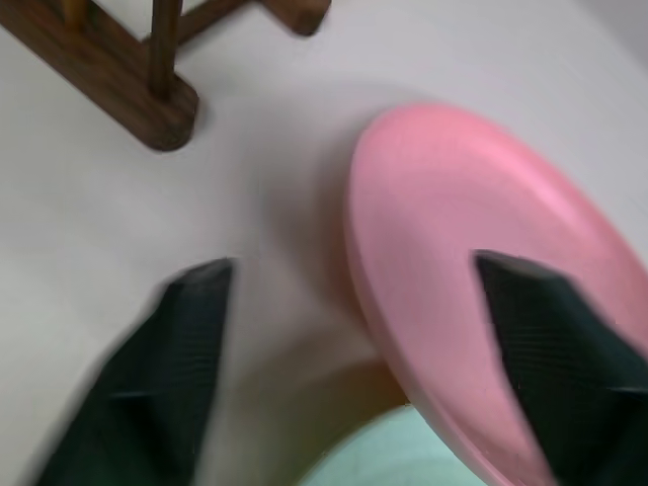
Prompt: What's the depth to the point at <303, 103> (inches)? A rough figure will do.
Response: 8 inches

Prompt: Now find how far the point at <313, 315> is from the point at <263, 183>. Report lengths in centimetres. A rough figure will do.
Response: 6 centimetres

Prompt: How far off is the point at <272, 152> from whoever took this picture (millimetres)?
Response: 186 millimetres

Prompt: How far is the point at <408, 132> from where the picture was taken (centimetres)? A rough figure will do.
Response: 20 centimetres

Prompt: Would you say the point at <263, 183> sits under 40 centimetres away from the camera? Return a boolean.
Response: True

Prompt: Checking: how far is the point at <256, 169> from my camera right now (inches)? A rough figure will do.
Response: 7 inches

